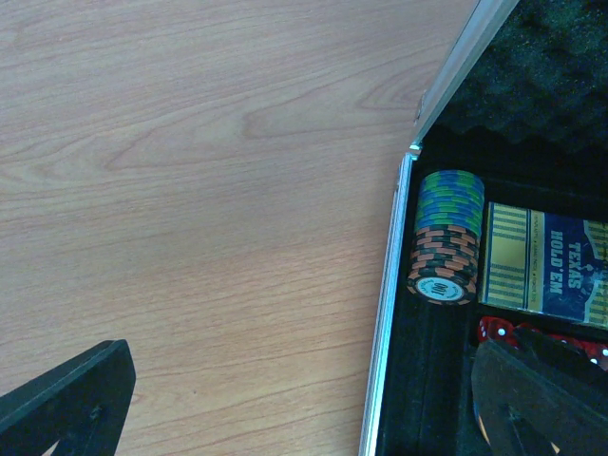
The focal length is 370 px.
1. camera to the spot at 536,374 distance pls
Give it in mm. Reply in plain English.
Somewhere near 71 millimetres.
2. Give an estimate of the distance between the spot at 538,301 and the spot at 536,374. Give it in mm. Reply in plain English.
Estimated: 176 millimetres.
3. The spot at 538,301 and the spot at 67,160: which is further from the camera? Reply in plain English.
Looks like the spot at 67,160.
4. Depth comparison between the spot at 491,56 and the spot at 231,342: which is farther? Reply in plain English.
My answer is the spot at 231,342.
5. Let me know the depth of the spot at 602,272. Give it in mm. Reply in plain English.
222 millimetres from the camera.
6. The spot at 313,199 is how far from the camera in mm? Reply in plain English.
Approximately 267 millimetres.
